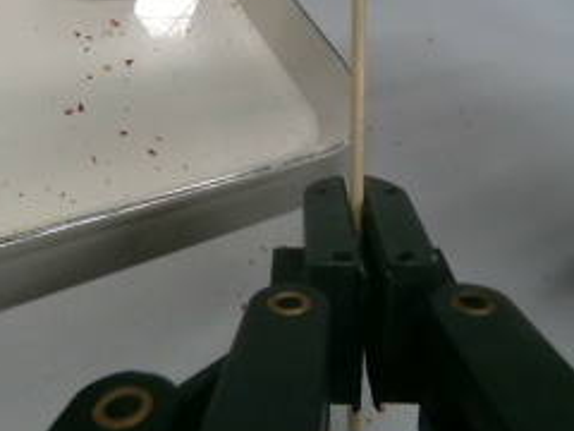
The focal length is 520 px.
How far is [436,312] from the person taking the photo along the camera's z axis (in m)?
0.067

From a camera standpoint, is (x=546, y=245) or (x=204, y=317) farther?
(x=546, y=245)

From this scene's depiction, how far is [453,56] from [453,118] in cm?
4.4

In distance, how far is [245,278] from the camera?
0.446 feet

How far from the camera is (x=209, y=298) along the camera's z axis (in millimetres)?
130

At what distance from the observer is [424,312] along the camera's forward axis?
0.241ft

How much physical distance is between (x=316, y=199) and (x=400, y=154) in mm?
98

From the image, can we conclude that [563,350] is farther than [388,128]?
No

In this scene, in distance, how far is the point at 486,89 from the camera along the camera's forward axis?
0.227m

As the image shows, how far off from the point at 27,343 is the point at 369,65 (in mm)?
157

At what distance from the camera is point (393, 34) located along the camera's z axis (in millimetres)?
226

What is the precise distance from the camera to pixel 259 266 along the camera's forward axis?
0.139 meters

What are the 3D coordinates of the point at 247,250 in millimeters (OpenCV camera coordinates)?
(-11, 9, 141)

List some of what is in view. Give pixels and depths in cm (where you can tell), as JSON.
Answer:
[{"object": "white tray", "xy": [149, 202], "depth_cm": 11.8}, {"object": "thin wooden skewer", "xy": [359, 49]}]

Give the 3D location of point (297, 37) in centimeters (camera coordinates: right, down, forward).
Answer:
(0.4, -6.2, 17.9)

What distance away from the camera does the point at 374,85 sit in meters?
0.201

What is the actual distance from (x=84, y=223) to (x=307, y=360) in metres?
0.069

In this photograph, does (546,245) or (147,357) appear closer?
(147,357)
